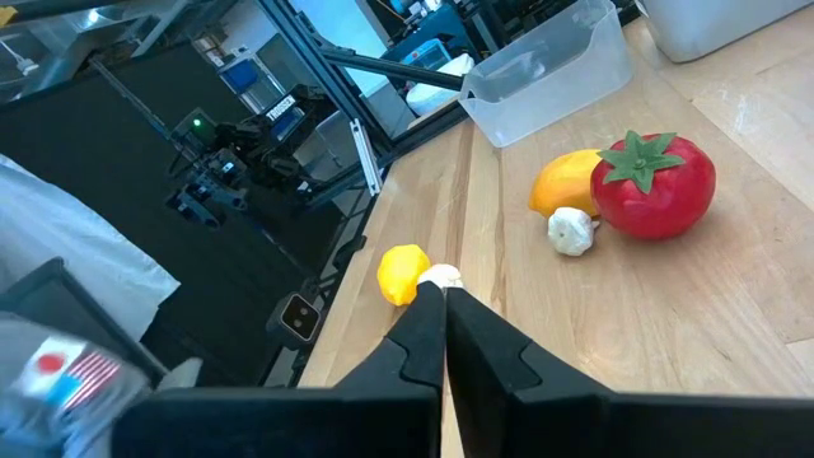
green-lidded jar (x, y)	Not in view.
